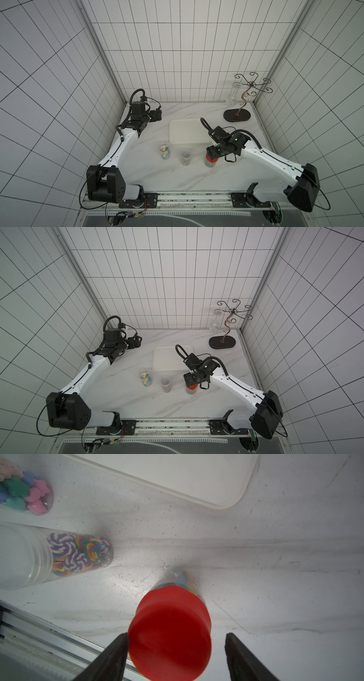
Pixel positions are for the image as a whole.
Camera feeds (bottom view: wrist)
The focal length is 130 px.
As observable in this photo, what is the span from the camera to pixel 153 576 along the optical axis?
22.3cm

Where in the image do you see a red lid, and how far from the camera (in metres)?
(170, 631), 0.082 metres

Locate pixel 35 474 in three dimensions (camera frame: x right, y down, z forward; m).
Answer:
(-0.240, -0.148, 0.215)

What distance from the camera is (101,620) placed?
0.243 metres

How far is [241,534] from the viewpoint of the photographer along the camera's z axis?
0.202m

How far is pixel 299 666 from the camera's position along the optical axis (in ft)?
0.738

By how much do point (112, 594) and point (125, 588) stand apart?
0.028m

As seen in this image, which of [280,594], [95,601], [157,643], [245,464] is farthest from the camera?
[95,601]

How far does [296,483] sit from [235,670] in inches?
9.76

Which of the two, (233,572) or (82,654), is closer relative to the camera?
(233,572)

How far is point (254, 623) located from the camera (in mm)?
221

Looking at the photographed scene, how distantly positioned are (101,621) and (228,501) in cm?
29.9

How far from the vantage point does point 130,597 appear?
23.2 cm

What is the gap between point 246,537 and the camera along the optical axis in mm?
203

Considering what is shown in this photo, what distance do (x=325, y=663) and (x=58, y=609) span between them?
0.495 m

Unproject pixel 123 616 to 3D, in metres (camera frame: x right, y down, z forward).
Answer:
(-0.100, 0.086, 0.238)

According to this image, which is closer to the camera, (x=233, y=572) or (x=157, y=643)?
(x=157, y=643)

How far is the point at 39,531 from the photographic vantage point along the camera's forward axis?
0.116m
